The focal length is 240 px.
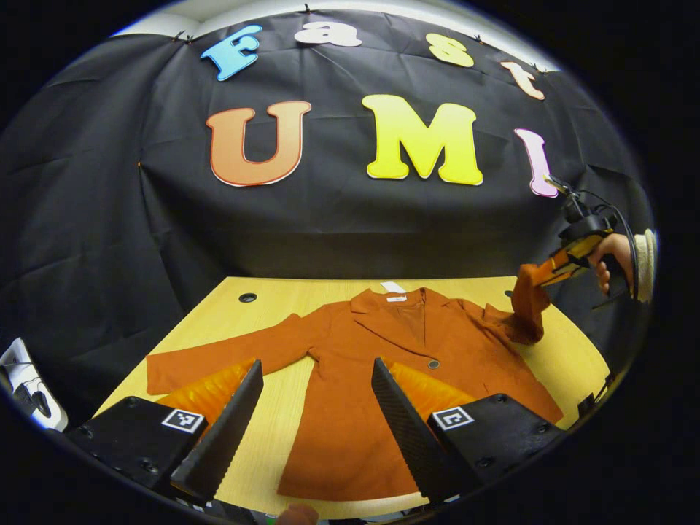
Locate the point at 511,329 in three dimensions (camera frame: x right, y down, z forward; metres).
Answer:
(0.387, 0.172, 0.431)

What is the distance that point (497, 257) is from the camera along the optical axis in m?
0.69

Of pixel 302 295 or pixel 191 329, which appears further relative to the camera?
pixel 302 295

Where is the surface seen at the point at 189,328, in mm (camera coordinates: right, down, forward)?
(-394, 187, 457)

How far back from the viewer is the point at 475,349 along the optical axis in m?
0.40

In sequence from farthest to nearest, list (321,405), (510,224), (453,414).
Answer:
1. (510,224)
2. (321,405)
3. (453,414)

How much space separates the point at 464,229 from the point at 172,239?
95.9 cm

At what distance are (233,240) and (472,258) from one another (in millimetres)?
781

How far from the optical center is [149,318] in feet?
1.95

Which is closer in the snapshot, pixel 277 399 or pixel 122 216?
pixel 277 399

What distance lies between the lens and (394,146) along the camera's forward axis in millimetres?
550

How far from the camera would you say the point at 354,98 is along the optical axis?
49.7 centimetres

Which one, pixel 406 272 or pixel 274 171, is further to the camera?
pixel 406 272

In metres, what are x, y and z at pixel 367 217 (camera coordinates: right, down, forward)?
(0.051, -0.139, 0.626)

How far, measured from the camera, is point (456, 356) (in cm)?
39.1

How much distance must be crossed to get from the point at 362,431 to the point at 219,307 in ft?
1.70

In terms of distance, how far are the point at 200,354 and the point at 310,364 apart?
23.2 cm

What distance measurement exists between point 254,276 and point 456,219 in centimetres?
68.7

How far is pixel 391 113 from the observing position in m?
0.51

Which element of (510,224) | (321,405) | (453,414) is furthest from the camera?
(510,224)

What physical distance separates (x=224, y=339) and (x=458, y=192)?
0.74 metres

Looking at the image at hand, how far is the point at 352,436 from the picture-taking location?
0.24 m

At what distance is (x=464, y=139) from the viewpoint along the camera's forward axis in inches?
20.86
